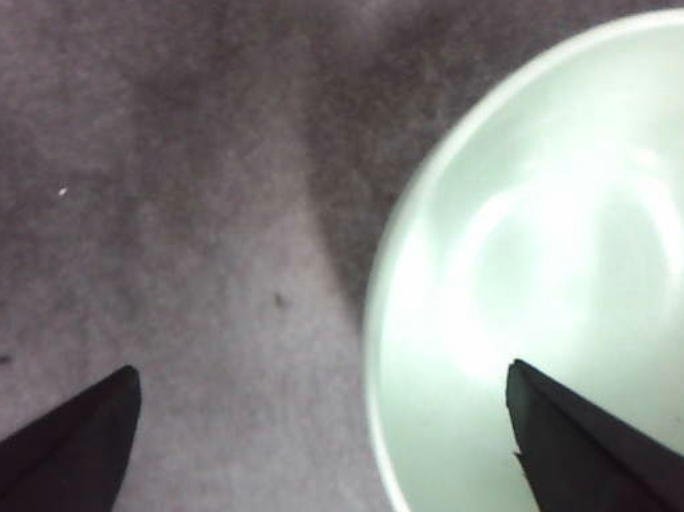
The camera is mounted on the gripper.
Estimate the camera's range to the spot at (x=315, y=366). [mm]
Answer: 175 mm
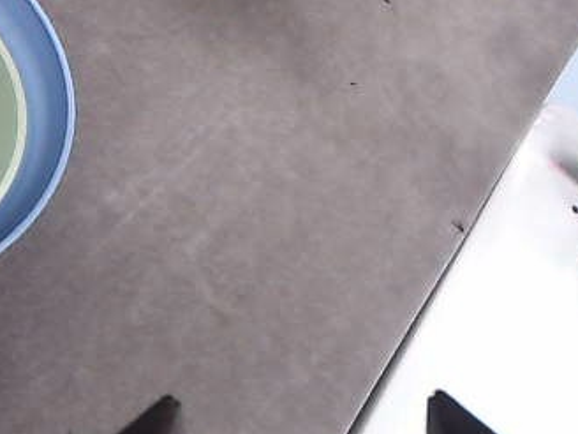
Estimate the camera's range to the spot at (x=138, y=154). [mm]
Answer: 394 mm
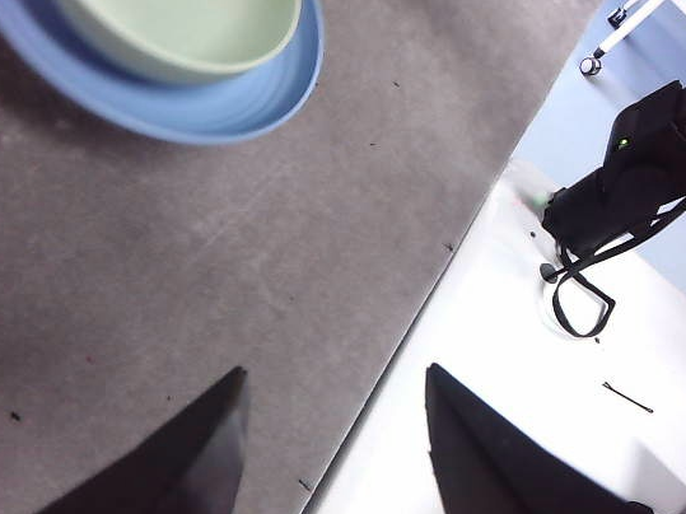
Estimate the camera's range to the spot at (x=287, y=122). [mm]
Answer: 444 mm
